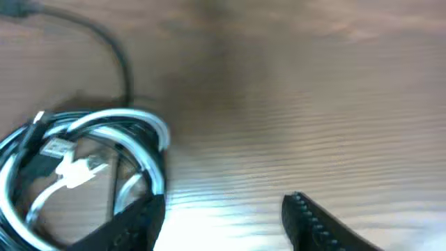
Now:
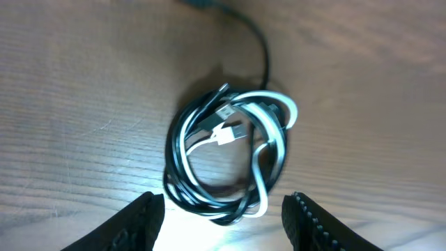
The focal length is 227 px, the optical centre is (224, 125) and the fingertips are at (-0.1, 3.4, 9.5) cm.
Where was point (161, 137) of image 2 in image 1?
out of view
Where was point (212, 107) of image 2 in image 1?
[35, 146]
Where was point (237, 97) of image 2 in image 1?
[74, 124]
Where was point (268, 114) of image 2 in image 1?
[129, 136]
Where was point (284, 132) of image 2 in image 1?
[159, 155]
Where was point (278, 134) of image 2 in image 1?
[149, 159]
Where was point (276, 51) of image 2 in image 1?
[137, 55]
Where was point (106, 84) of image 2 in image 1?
out of view
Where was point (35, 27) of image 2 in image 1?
out of view
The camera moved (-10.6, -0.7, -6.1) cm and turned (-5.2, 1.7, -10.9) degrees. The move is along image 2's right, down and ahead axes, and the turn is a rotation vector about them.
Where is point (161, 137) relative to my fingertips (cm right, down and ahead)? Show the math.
Match in image 1: out of view, so can't triangulate
Depth by eye: about 20.7 cm
Right of the camera = (x - centre x) * depth / focal length = (161 - 224) * 20.7 / 227 = -5.7 cm
Down from the camera = (y - centre y) * depth / focal length = (137 - 125) * 20.7 / 227 = 1.1 cm
Offset = (right, down, depth) - fingertips = (-5.7, 1.1, 20.7) - (-0.1, 3.4, 9.5) = (-5.6, -2.3, 11.2) cm
Is that point where the fingertips would close? no
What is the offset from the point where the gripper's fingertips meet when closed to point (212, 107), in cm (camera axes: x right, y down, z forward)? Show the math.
Match in image 1: (35, 146)
Lens distortion: small
Without the rotation = (35, 146) rotated by (5.2, -1.7, 10.9) degrees = (24, 88)
Disparity in x = 24 - 212 = -188 px
Pixels from centre = 24 - 224 = -200 px
Depth = (focal length * move right - pixels from centre * move ahead) / disparity = (227 * (-10.6) - (-200) * (-6.1)) / (-188) = (-2406.2 - 1220) / (-188) = -3626.2 / (-188) = 19.3 cm
Right of the camera = (x - centre x) * depth / focal length = (212 - 224) * 19.3 / 227 = -1.0 cm
Down from the camera = (y - centre y) * depth / focal length = (107 - 125) * 19.3 / 227 = -1.5 cm
Offset = (right, down, depth) - fingertips = (-1.0, -1.5, 19.3) - (-0.1, 3.4, 9.5) = (-0.9, -4.9, 9.8) cm
Is that point where the fingertips would close? no
